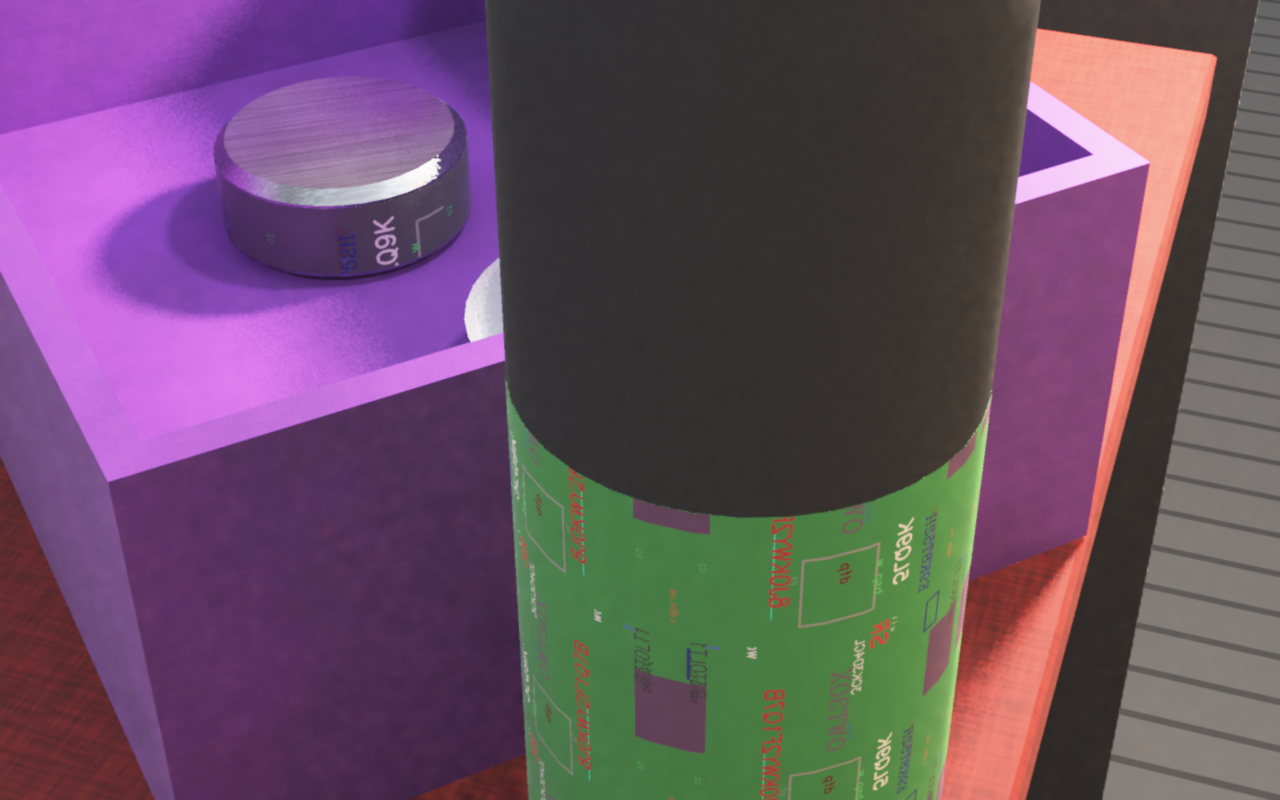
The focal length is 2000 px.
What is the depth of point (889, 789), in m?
0.38
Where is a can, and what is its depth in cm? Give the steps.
Location: (343, 177)
Endpoints: (218, 190), (468, 165)
Size in pixels = sqrt((468 - 218)^2 + (190 - 165)^2) = 251 px
Actual size: about 8.3 cm
Depth = focal length * actual size / size in pixels = 2000 * 8.3 / 251 = 66.1 cm
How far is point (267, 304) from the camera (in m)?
0.65
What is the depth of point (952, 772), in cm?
49.0
